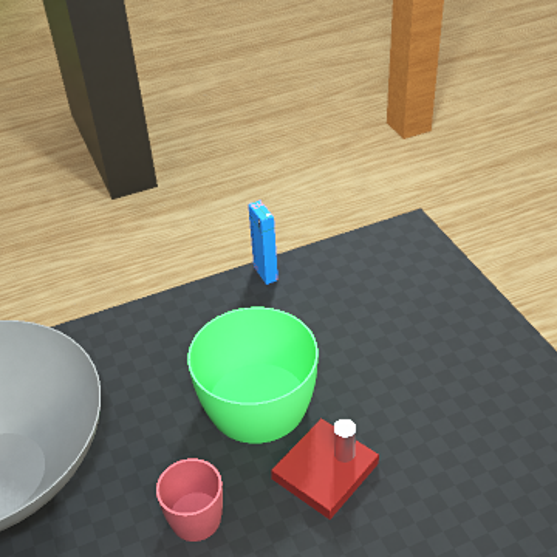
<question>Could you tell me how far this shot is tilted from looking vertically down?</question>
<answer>around 47 degrees</answer>
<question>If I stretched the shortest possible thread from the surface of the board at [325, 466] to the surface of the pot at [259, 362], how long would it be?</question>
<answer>around 1.3 cm</answer>
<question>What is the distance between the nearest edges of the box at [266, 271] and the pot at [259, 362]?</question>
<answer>around 9.4 cm</answer>
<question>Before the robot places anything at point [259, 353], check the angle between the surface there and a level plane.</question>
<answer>around 75 degrees</answer>
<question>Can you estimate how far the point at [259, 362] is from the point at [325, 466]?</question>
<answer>around 12.7 cm</answer>
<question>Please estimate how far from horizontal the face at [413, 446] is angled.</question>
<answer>around 0 degrees</answer>
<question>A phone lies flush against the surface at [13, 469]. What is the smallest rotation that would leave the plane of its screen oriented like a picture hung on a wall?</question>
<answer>around 90 degrees</answer>
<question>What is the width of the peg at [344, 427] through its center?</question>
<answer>around 1.7 cm</answer>
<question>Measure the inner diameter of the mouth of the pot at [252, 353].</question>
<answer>around 10.0 cm</answer>
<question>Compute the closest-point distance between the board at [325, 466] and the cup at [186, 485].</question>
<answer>around 4.4 cm</answer>
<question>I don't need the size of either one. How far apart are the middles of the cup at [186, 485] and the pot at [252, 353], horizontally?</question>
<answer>around 11.7 cm</answer>
